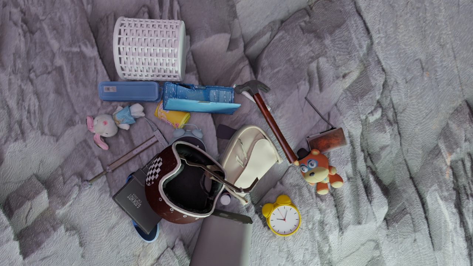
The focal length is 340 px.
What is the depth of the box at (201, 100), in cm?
105.8
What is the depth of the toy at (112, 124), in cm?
109.0
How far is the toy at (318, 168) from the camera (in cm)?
111.2
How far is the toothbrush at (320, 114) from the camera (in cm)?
114.7
